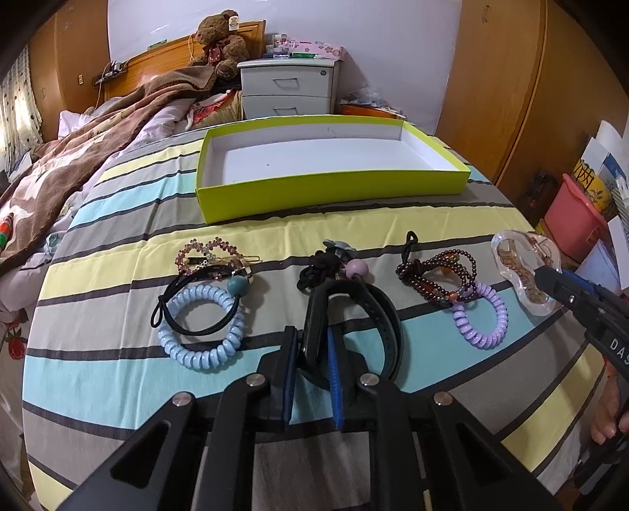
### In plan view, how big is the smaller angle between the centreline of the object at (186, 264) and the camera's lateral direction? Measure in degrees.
4°

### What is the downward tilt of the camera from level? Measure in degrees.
50°

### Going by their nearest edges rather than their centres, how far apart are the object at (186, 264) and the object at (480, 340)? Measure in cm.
13.2 cm

